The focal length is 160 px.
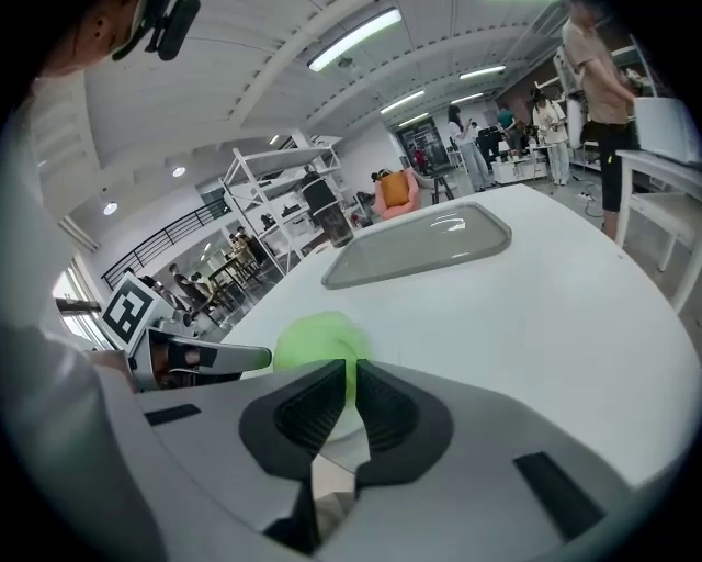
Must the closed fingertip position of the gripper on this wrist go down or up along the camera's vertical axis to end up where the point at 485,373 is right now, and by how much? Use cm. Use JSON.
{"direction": "down", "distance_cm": 2.3}

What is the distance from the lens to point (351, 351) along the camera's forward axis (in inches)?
5.03

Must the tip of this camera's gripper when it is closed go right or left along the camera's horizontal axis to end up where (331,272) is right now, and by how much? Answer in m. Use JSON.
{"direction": "left", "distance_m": 0.037}

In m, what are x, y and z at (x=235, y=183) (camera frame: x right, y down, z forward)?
(-1.579, -1.289, 1.831)

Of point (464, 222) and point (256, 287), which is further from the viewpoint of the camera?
point (256, 287)

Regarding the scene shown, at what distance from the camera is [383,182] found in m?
2.23

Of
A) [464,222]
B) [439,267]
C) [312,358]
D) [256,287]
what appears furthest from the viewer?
[256,287]

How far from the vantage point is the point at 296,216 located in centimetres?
195.0

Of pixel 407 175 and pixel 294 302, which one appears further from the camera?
pixel 407 175

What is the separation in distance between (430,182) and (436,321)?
2.31m

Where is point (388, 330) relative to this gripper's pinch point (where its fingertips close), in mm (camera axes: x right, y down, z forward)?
(52, 9, 79)

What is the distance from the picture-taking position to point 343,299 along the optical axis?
11.25 inches

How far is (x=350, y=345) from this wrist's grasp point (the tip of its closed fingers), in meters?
0.03

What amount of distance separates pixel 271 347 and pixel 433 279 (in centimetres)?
29.0

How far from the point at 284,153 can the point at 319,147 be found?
2.830 ft

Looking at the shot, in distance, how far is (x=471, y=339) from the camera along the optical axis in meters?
0.13

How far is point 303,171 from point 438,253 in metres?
2.61

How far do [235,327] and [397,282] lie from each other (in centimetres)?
49.3

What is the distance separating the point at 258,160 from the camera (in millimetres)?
1672

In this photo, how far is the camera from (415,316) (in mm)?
183

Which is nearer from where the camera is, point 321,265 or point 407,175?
point 321,265

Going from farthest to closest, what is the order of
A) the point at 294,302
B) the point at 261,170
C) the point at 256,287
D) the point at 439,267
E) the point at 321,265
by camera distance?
the point at 256,287, the point at 261,170, the point at 321,265, the point at 294,302, the point at 439,267

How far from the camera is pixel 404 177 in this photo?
6.844 feet

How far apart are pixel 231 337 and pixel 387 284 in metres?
0.45

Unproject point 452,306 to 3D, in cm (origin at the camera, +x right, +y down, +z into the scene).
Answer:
(11.4, 3.3, 16.7)

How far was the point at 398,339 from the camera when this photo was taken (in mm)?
169

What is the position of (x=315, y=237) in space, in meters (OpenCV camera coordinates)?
(-0.474, -0.543, 2.188)
